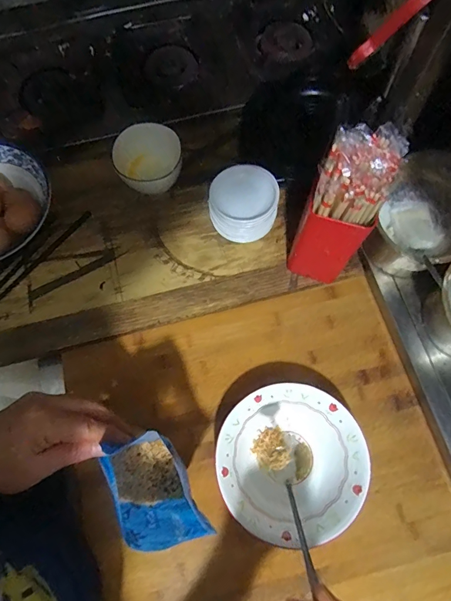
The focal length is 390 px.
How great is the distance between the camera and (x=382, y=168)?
401 millimetres

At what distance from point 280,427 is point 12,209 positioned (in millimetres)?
470

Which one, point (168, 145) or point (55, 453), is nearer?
point (55, 453)

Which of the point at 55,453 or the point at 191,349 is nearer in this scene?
the point at 55,453

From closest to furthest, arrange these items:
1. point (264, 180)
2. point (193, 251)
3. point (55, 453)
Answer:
point (55, 453) < point (264, 180) < point (193, 251)

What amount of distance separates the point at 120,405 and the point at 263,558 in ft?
0.862

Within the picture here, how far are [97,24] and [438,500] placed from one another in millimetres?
913

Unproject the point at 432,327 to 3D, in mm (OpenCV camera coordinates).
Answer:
(274, 35, 522)

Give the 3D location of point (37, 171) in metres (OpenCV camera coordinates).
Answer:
(-0.270, -0.185, 0.566)

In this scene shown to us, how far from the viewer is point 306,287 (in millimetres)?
585

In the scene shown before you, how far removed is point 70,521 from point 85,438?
181mm

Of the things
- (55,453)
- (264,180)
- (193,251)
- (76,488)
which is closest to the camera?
(55,453)

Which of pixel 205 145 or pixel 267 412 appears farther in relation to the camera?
pixel 205 145

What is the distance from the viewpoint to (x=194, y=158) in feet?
2.073

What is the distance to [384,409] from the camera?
54.0 cm

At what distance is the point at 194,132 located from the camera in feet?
2.084

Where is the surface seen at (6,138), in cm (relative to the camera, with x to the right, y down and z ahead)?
(-34.5, -25.5, 62.1)

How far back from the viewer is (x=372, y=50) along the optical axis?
393mm

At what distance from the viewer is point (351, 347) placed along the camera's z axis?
564 mm

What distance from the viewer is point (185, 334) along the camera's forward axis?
1.858ft

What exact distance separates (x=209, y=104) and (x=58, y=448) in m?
0.545

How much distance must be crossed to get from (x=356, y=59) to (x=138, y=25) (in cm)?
46.5

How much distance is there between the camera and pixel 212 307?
56.8 centimetres
